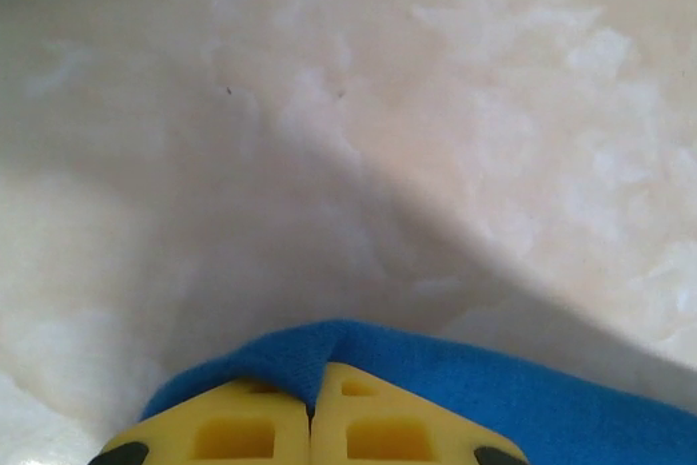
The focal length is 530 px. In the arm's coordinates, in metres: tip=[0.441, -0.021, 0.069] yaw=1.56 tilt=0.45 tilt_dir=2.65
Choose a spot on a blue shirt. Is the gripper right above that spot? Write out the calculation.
Blue shirt: at (584, 434)
Going straight down, the gripper lands at: (269, 310)
Offset right in the image ≈ 0.095 m
Offset up in the image ≈ -0.041 m
Image right, in the arm's axes = (cos(yaw), sin(yaw)) = (cos(1.56), sin(1.56)) = (0.011, 1.000)
Image up, in the arm's axes = (-sin(yaw), cos(yaw)) = (-1.000, 0.011)
Move = offset right × image right + offset up × image up = 0.095 × (0.011, 1.000) + (-0.041) × (-1.000, 0.011) = (0.042, 0.095) m
Goal = tip + move = (0.441, -0.021) + (0.042, 0.095) = (0.483, 0.074) m
Length of the move = √(0.042² + 0.095²) = 0.104 m
Lined up (within 0.02 m)? 0.104 ≥ 0.02, so no
